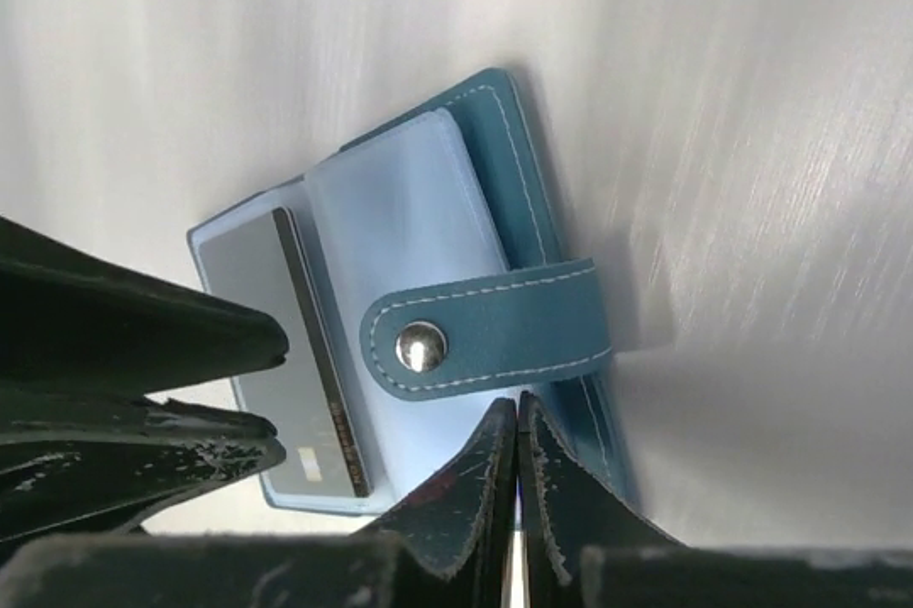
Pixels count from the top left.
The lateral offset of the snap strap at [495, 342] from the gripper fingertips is 0.4 cm left.
